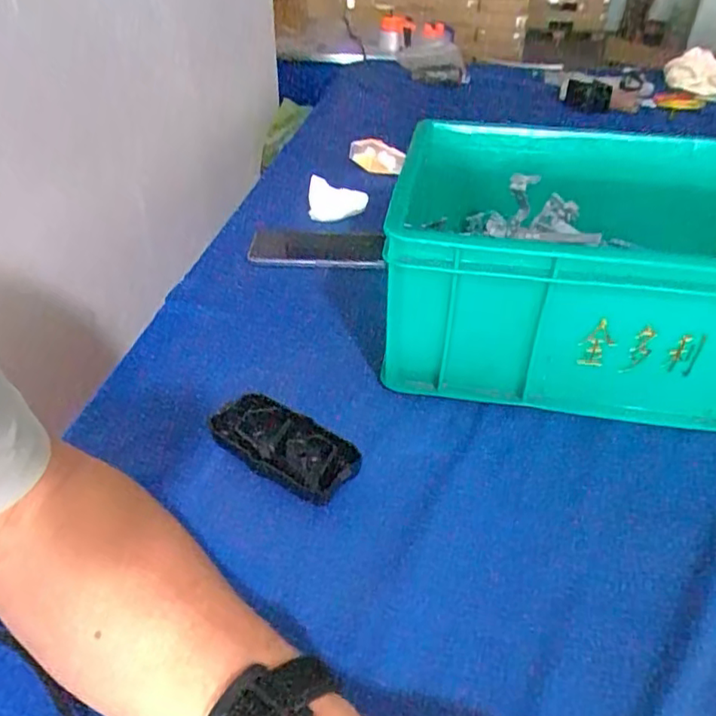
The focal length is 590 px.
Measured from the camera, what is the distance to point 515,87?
1.41 metres

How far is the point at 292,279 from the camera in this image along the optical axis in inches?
26.52

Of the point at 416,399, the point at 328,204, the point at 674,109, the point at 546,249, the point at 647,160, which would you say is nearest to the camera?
the point at 546,249

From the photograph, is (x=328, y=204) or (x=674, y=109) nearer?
(x=328, y=204)

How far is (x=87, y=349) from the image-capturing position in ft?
3.19

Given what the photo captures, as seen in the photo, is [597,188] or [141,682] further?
[597,188]

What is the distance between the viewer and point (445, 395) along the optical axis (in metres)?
0.50

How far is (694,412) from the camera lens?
469mm

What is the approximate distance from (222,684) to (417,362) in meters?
0.30

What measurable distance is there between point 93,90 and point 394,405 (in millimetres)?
984

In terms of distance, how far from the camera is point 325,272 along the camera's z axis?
26.52 inches

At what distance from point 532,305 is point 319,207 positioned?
0.47 metres

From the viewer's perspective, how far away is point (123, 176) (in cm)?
111.9

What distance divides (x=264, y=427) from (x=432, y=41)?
1404mm

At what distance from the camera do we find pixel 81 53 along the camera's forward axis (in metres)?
1.11

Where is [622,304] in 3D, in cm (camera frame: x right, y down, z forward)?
(18.8, -3.8, 42.2)

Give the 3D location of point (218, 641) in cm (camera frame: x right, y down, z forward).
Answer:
(-6.1, 12.4, 26.0)

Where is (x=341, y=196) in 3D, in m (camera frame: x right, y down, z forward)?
(-0.022, -0.218, 0.800)

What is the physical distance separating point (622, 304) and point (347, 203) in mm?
471

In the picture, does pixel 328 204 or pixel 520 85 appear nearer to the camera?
pixel 328 204

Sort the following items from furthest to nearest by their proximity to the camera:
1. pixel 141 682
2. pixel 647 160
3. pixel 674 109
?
pixel 674 109
pixel 647 160
pixel 141 682

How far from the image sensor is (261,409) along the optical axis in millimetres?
443

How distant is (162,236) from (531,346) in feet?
3.00
